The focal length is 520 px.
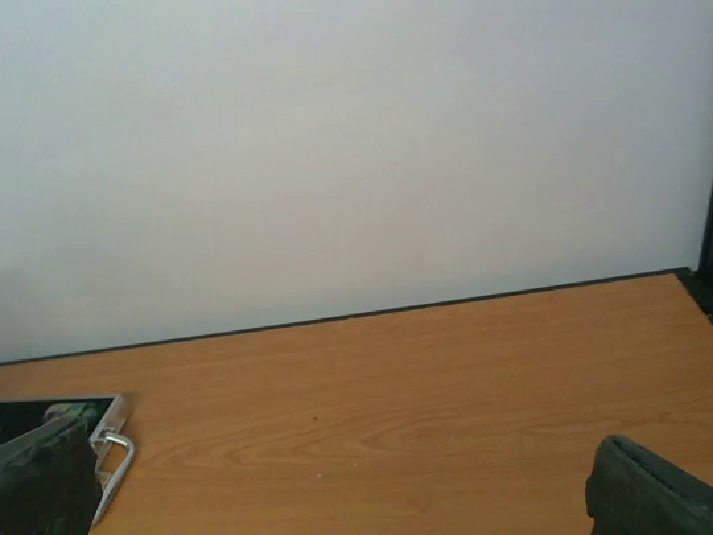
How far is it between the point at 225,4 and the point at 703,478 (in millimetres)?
569

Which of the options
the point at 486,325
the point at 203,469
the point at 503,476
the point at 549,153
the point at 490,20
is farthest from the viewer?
the point at 486,325

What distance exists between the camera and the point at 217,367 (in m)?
0.635

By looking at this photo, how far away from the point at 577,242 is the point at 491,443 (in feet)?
0.895

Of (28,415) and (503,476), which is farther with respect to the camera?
(28,415)

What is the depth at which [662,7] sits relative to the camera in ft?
1.520

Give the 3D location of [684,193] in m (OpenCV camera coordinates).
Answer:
(0.354, -0.080, 0.565)

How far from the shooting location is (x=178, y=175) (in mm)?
586

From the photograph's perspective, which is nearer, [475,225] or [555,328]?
[555,328]

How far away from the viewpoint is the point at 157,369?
0.660 metres

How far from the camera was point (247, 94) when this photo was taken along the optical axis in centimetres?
52.8

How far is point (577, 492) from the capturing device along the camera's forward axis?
16.13 inches

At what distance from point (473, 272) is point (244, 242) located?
0.284 metres

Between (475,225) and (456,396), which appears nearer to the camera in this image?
(456,396)

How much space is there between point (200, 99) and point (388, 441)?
39.4cm

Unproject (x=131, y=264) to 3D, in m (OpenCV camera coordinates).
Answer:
(-0.295, -0.004, 0.665)

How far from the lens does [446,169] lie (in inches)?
22.21

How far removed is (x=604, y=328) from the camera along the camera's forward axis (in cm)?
54.6

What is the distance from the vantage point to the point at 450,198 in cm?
58.5

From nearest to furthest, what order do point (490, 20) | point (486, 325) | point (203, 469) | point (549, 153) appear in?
point (490, 20)
point (203, 469)
point (549, 153)
point (486, 325)

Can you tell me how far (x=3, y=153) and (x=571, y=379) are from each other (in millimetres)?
667

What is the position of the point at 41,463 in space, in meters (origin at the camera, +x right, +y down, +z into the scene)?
(-0.049, 0.031, 0.078)

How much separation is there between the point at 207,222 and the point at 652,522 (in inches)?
23.41
